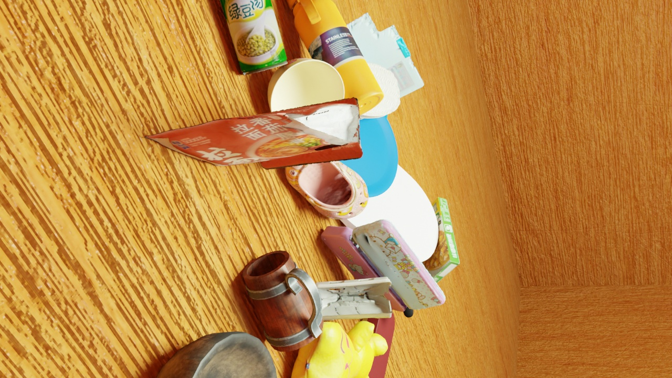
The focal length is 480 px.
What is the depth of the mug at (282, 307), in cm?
63.1
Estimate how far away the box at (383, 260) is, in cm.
83.2
